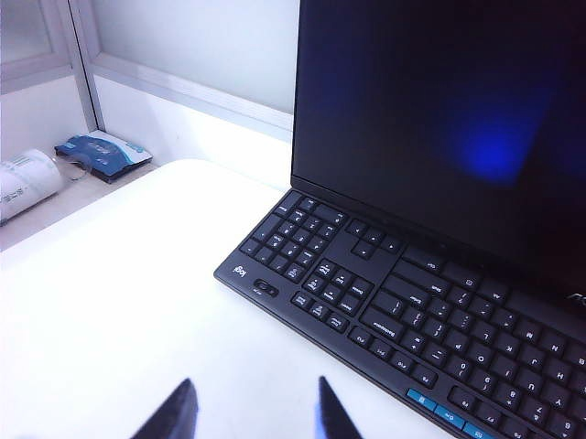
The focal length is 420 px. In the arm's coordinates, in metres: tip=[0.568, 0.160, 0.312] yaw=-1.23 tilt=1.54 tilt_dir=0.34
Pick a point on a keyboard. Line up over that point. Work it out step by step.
Keyboard: at (438, 331)
Spot straight below the gripper: below the picture
Error right in the picture ≈ 0.135 m
Error up in the picture ≈ 0.186 m
Picture right, in the arm's axes = (cos(yaw), sin(yaw)) = (cos(-1.23), sin(-1.23)) = (0.334, -0.942)
Picture up, in the arm's axes = (-sin(yaw), cos(yaw)) = (0.942, 0.334)
Move = error right × picture right + error up × picture up = 0.135 × (0.334, -0.942) + 0.186 × (0.942, 0.334) = (0.220, -0.065) m
Target = tip + move = (0.568, 0.160) + (0.220, -0.065) = (0.788, 0.095) m
Length of the move = √(0.220² + (-0.065)²) = 0.229 m
Lined up before the move (within 0.02 m)? 0.229 ≥ 0.02, so no
